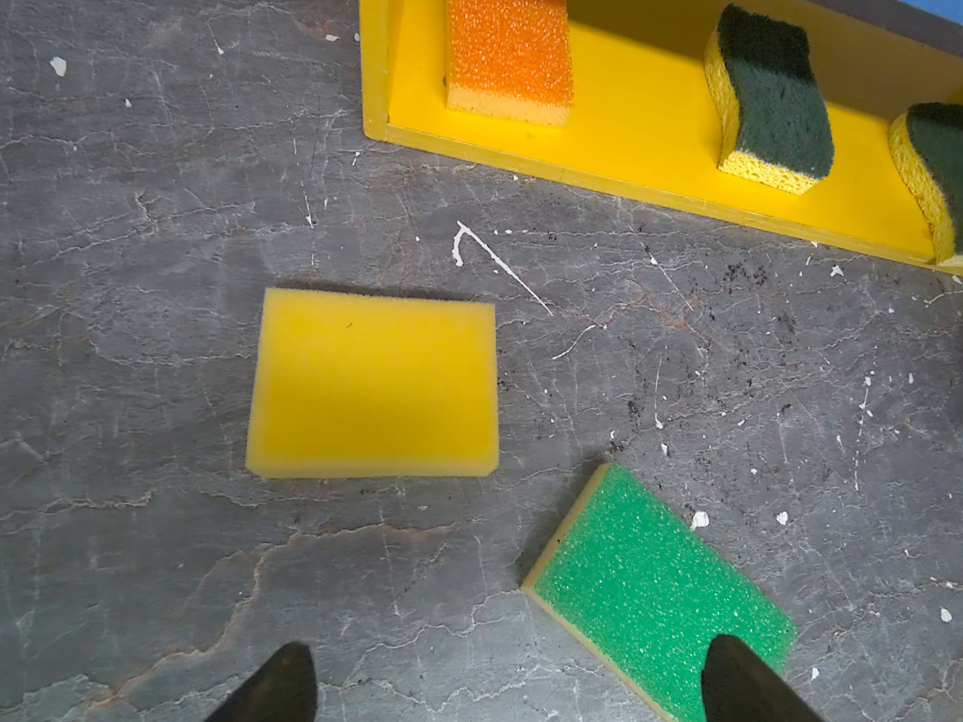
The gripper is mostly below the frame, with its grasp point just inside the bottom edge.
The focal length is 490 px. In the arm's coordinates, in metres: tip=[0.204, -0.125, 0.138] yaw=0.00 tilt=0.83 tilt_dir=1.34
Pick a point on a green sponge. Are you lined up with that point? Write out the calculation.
Green sponge: at (628, 576)
Spot straight below the gripper: (432, 623)
Gap right in the picture ≈ 0.084 m
Gap up in the picture ≈ 0.018 m
Picture right, in the arm's axes = (cos(yaw), sin(yaw)) = (cos(0.00), sin(0.00)) = (1.000, 0.000)
Picture up, in the arm's axes = (-sin(yaw), cos(yaw)) = (0.000, 1.000)
Move = gap right × picture right + gap up × picture up = 0.084 × (1.000, 0.000) + 0.018 × (0.000, 1.000) = (0.084, 0.018) m
Target = tip + move = (0.204, -0.125) + (0.084, 0.018) = (0.288, -0.107) m
Distance to move = √(0.084² + 0.018²) = 0.086 m
Lined up (within 0.02 m)? 0.086 ≥ 0.02, so no
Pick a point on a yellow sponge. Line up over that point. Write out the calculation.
Yellow sponge: at (378, 380)
Spot straight below the gripper: (432, 623)
Gap right in the picture ≈ -0.030 m
Gap up in the picture ≈ 0.090 m
Picture right, in the arm's axes = (cos(yaw), sin(yaw)) = (cos(0.00), sin(0.00)) = (1.000, 0.000)
Picture up, in the arm's axes = (-sin(yaw), cos(yaw)) = (0.000, 1.000)
Move = gap right × picture right + gap up × picture up = -0.030 × (1.000, 0.000) + 0.090 × (0.000, 1.000) = (-0.030, 0.090) m
Target = tip + move = (0.204, -0.125) + (-0.030, 0.090) = (0.174, -0.035) m
Distance to move = √((-0.030)² + 0.090²) = 0.095 m
Already lined up (within 0.02 m)? 0.095 ≥ 0.02, so no
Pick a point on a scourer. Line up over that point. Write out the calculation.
Scourer: at (947, 156)
Spot straight below the gripper: (432, 623)
Gap right in the picture ≈ 0.337 m
Gap up in the picture ≈ 0.273 m
Picture right, in the arm's axes = (cos(yaw), sin(yaw)) = (cos(0.00), sin(0.00)) = (1.000, 0.000)
Picture up, in the arm's axes = (-sin(yaw), cos(yaw)) = (0.000, 1.000)
Move = gap right × picture right + gap up × picture up = 0.337 × (1.000, 0.000) + 0.273 × (0.000, 1.000) = (0.337, 0.273) m
Target = tip + move = (0.204, -0.125) + (0.337, 0.273) = (0.541, 0.148) m
Distance to move = √(0.337² + 0.273²) = 0.434 m
Already lined up (within 0.02 m)? 0.434 ≥ 0.02, so no
